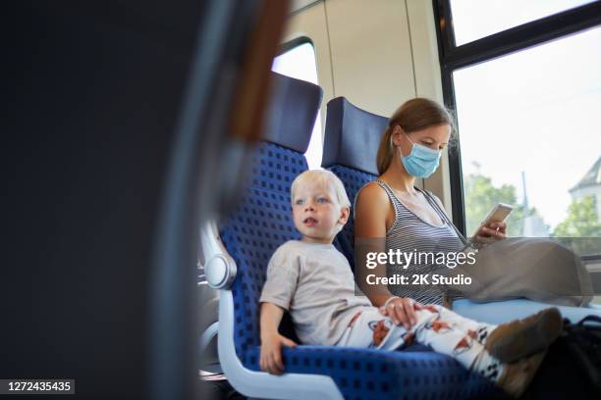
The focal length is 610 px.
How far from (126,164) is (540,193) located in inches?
105

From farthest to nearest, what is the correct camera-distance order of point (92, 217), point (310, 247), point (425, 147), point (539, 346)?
1. point (425, 147)
2. point (310, 247)
3. point (539, 346)
4. point (92, 217)

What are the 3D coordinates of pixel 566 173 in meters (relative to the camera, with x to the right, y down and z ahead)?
(1.19, -0.12, 2.71)

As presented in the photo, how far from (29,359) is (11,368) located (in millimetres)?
14

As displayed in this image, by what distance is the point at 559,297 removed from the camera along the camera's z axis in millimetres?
1873

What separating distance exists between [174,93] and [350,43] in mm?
3308

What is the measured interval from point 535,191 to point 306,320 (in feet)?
5.39

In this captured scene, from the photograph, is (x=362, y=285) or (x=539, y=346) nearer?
(x=539, y=346)

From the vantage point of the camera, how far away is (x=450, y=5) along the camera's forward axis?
3.15m

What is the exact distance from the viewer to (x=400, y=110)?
7.33 feet

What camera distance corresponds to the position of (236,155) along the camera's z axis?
41 cm

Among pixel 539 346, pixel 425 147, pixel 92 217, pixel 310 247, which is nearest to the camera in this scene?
pixel 92 217

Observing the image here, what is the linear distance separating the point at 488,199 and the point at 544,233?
1.06 ft

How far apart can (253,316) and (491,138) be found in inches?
73.0

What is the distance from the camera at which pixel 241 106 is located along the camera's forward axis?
40cm

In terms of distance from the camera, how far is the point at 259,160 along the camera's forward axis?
1857 millimetres

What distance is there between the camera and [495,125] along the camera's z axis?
295 centimetres

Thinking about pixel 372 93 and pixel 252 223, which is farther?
pixel 372 93

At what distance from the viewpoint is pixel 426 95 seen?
10.1ft

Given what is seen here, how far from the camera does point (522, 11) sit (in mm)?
2861

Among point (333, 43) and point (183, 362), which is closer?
point (183, 362)

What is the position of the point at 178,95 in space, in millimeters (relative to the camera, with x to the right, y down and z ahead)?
(-77, -66, 380)

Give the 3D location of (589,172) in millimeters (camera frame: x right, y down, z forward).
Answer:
(1260, -122, 2639)
